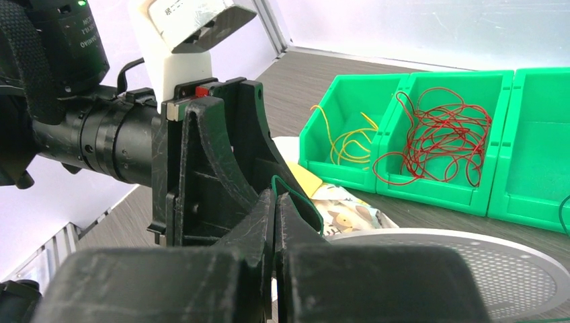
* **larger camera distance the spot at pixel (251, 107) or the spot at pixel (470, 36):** spot at pixel (470, 36)
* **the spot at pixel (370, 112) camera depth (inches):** 19.7
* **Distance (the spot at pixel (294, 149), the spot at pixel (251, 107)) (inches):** 10.8
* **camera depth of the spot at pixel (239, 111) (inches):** 8.0
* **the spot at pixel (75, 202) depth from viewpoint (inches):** 27.1
